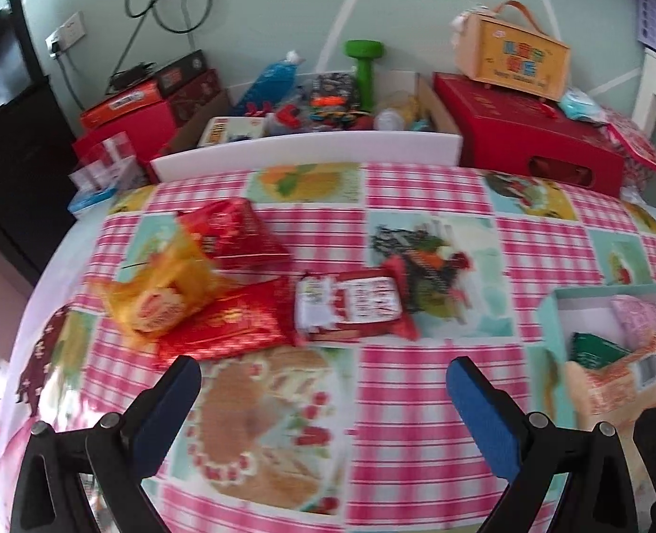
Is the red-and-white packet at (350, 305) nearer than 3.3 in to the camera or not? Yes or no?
No
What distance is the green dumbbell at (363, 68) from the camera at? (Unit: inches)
17.8 in
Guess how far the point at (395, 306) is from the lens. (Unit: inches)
7.2 in
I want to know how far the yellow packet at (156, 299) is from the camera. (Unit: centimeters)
17.2 cm
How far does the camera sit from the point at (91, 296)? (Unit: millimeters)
237 mm
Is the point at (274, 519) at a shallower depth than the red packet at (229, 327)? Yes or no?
Yes
